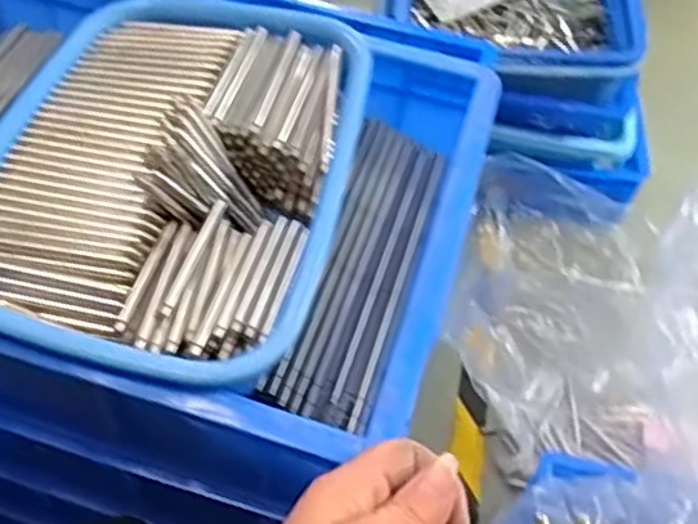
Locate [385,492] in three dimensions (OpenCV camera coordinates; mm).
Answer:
(15, 97, 331)

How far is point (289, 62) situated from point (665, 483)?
491mm

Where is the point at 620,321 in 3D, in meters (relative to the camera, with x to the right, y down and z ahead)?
(0.343, 0.075, 1.000)

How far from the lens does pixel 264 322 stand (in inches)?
16.13

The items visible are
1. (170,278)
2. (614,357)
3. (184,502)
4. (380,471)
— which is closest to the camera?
(380,471)

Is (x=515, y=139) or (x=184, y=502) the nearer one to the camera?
(x=184, y=502)

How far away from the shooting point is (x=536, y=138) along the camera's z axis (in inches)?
39.90

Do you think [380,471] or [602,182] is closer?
[380,471]

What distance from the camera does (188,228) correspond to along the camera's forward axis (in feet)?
1.500

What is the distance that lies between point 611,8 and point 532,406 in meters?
0.534

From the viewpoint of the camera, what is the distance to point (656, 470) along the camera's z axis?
0.727m

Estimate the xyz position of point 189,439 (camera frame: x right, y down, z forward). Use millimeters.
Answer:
(-89, 100, 440)

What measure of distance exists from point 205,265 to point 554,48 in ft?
2.295

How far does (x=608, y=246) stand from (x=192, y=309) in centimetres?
78.1

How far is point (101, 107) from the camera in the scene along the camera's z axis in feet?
1.640

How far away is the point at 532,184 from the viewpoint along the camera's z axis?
3.703 feet

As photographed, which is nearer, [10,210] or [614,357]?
[10,210]

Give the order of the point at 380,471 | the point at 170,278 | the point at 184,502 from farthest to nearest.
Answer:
the point at 184,502
the point at 170,278
the point at 380,471

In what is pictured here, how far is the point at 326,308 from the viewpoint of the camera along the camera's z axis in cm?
47.9

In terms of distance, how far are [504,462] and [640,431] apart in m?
0.164

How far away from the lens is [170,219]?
45.8 cm

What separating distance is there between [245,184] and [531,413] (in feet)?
1.819

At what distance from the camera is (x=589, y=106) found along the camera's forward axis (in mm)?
989
